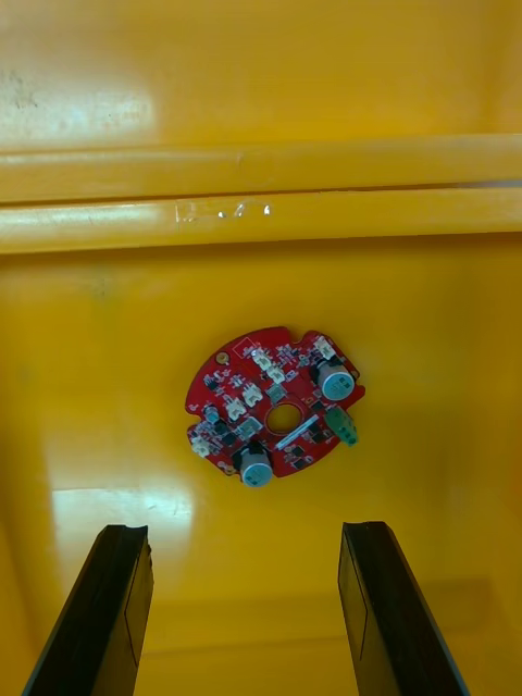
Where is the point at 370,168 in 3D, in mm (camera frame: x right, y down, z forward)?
(39, -56, 140)

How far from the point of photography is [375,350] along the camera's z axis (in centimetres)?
22.6

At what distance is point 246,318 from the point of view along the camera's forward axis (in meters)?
0.217

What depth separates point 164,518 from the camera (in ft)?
0.825

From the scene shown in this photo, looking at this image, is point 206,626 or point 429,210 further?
point 206,626

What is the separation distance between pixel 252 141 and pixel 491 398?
18.7 centimetres

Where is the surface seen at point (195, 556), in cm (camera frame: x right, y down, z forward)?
(-3.4, 13.5, 26.1)

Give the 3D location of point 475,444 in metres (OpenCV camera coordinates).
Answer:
(0.131, 0.062, 0.247)

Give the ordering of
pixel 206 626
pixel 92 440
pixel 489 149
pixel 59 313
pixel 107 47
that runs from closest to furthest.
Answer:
pixel 489 149, pixel 107 47, pixel 59 313, pixel 92 440, pixel 206 626

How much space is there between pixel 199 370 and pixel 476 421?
0.160 m

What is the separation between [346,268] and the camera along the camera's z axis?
0.696ft

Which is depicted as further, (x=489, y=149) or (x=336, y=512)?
(x=336, y=512)

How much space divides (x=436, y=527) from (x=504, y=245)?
0.568 ft

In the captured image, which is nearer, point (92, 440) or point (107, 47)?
point (107, 47)

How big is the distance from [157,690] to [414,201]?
325mm

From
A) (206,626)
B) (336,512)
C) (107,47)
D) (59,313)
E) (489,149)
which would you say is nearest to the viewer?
(489,149)

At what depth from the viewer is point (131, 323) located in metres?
0.215

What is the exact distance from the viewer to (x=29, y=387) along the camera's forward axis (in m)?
0.223

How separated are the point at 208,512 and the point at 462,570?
0.562ft

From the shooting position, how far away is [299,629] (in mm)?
282

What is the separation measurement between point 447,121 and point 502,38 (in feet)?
0.128

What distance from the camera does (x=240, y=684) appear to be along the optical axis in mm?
275

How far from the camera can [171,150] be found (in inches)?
5.43
